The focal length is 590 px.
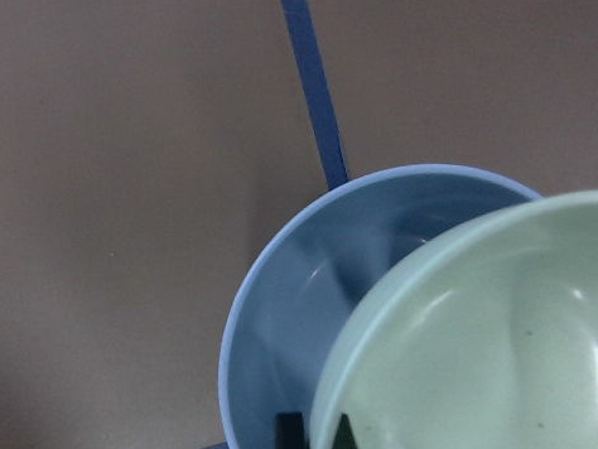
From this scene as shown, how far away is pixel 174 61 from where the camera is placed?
0.227 metres

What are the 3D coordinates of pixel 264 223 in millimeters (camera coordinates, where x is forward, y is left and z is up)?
(237, 14, 0)

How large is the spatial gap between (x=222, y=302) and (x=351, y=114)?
0.092 meters

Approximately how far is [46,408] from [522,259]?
0.188 meters

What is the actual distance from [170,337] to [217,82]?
4.08 inches

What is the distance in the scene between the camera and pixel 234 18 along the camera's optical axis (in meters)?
0.229

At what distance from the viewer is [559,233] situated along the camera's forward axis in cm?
16.4

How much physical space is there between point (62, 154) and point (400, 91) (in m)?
0.136

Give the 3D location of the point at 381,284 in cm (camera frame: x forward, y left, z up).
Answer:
(18.4, -2.6, -1.9)

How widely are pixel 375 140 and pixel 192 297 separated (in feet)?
0.319

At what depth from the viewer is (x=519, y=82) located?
0.246 metres

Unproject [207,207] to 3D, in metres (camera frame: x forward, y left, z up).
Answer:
(0.233, 0.037, 0.007)

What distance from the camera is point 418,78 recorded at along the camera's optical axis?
0.241 metres

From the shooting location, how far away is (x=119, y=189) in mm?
228

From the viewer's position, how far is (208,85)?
23.0 centimetres

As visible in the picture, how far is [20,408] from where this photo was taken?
22.9 centimetres

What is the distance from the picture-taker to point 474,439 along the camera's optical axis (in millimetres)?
183

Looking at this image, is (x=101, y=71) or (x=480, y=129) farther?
(x=480, y=129)

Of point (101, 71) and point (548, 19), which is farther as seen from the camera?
point (548, 19)

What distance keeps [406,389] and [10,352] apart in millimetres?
155
